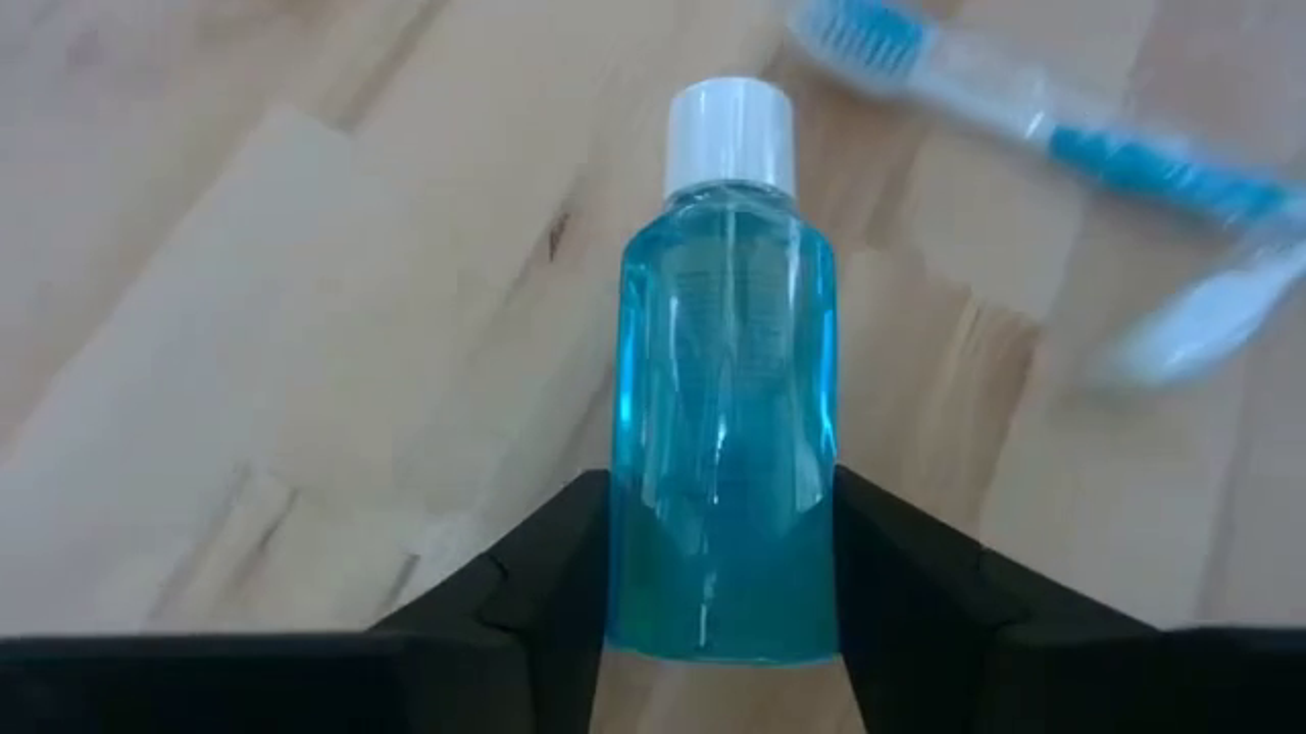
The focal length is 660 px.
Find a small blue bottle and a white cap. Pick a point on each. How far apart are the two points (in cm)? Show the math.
Small blue bottle: pixel (723, 410), depth: about 9.3 cm
White cap: pixel (731, 113), depth: about 10.4 cm
Offset in the image plane: about 4.6 cm
Depth offset = 10.4 - 9.3 = 1.1 cm
Total distance = sqrt(offset in the image plane^2 + depth offset^2) = sqrt(4.6^2 + 1.1^2) = 4.7 cm
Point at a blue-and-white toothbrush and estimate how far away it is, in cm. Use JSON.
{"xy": [882, 47], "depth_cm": 14.1}
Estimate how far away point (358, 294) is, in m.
0.14
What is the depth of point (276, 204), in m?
0.14
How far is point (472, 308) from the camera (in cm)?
13.7
